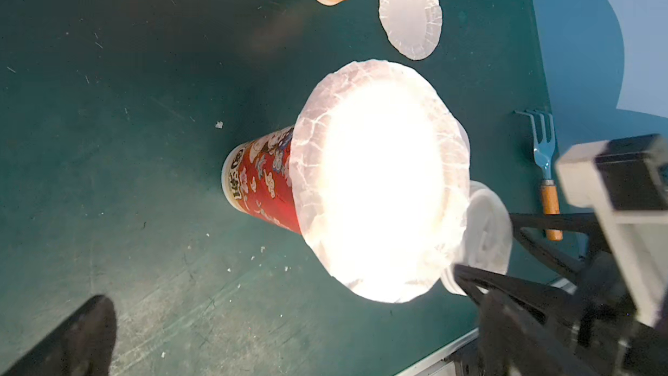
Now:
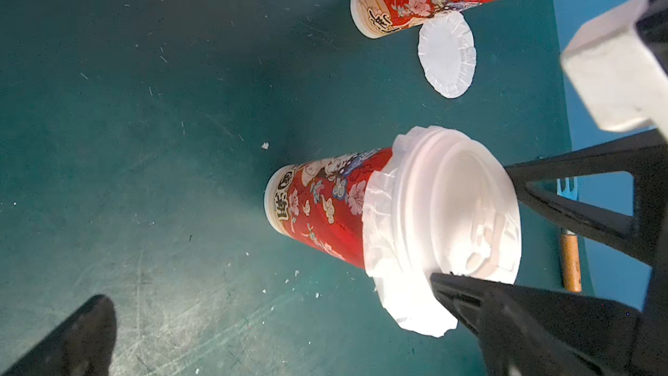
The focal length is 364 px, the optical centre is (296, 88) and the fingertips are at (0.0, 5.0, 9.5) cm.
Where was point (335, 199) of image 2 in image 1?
[274, 173]
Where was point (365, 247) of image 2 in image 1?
[298, 217]
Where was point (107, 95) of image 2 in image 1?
[39, 87]
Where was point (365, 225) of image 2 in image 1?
[294, 196]
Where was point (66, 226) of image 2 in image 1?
[6, 225]
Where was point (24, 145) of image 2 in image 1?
out of view
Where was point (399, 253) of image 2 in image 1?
[324, 218]
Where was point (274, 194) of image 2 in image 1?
[228, 174]
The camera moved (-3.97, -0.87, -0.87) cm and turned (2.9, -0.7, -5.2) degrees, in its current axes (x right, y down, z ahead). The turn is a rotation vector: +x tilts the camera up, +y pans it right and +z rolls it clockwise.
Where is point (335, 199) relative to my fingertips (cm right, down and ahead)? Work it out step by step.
Match in image 1: (274, 173)
Lens distortion: small
With the camera's turn undone = (274, 173) rotated by (-2.9, 0.7, 5.2) degrees = (270, 190)
Parallax in x = 270 - 335 = -65 px
Pixels from centre = 270 - 296 = -26 px
Depth = (focal length · move right - pixels from centre · move ahead) / parallax = (364 · (-3.97) - (-26) · (-0.87)) / (-65) = (-1445.08 - 22.62) / (-65) = -1467.7 / (-65) = 22.6 cm
Right of the camera ≈ 2.4 cm
Down from the camera ≈ 6.4 cm
Offset = (right, down, depth) - fingertips = (2.4, 6.4, 22.6) - (0.0, 5.0, 9.5) = (2.4, 1.4, 13.1) cm
Is that point where the fingertips would close? no
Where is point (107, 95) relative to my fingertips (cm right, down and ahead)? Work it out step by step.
Match in image 1: (39, 87)
Lens distortion: small
With the camera's turn undone = (39, 87) rotated by (-2.9, 0.7, 5.2) degrees = (46, 82)
Parallax in x = 46 - 107 = -61 px
Pixels from centre = 46 - 296 = -250 px
Depth = (focal length · move right - pixels from centre · move ahead) / parallax = (364 · (-3.97) - (-250) · (-0.87)) / (-61) = (-1445.08 - 217.5) / (-61) = -1662.58 / (-61) = 27.3 cm
Right of the camera = (x - centre x) · depth / focal length = (107 - 296) · 27.3 / 364 = -14.2 cm
Down from the camera = (y - centre y) · depth / focal length = (95 - 88) · 27.3 / 364 = 0.5 cm
Offset = (right, down, depth) - fingertips = (-14.2, 0.5, 27.3) - (0.0, 5.0, 9.5) = (-14.2, -4.5, 17.8) cm
Is that point where the fingertips would close? no
